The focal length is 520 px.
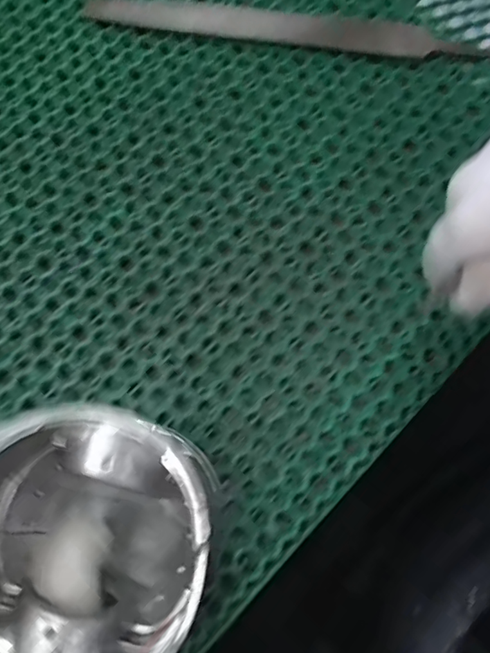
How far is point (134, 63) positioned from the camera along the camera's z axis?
0.30 metres

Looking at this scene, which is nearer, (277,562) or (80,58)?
(277,562)

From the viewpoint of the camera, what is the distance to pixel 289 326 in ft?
0.85

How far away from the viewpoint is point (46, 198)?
0.28 m

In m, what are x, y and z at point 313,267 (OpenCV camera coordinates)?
(0.036, -0.031, 0.268)

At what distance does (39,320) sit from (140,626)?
0.15 meters

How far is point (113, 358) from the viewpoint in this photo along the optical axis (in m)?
0.26

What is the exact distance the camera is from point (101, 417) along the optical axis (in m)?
0.18

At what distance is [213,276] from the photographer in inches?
10.54

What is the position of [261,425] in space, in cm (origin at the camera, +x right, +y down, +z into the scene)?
(0.8, 4.8, 24.9)

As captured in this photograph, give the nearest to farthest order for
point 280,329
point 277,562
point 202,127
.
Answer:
point 277,562 < point 280,329 < point 202,127

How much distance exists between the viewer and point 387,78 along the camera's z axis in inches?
11.43

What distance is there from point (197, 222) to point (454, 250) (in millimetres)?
137

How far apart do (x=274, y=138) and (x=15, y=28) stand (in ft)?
0.57

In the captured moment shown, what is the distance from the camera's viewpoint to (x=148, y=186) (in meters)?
0.28

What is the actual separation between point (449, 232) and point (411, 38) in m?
0.16

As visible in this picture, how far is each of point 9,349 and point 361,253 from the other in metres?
0.19

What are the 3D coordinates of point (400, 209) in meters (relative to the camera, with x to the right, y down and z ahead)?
(0.083, -0.062, 0.273)

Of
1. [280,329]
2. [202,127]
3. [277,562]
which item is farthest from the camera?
[202,127]

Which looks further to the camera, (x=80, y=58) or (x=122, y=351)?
(x=80, y=58)

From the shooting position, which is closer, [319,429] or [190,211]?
[319,429]

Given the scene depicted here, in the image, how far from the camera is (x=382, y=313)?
0.26 metres

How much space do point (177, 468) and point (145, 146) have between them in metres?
0.19
